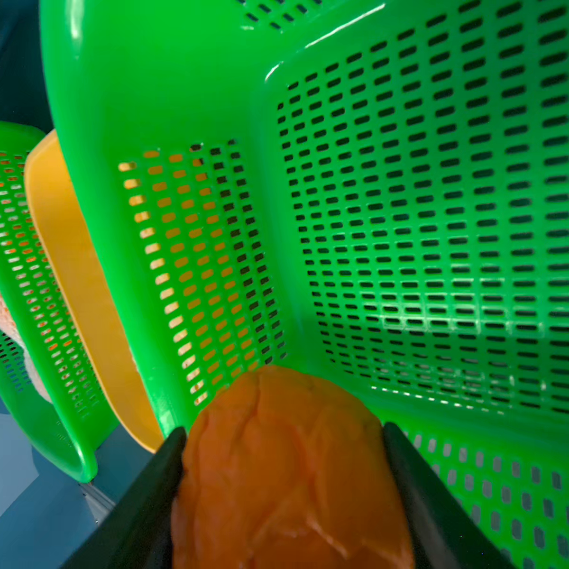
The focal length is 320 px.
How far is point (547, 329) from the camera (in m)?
0.14
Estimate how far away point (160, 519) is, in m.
0.07
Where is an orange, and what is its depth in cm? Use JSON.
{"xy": [287, 496], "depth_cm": 7.1}
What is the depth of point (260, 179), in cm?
20.1
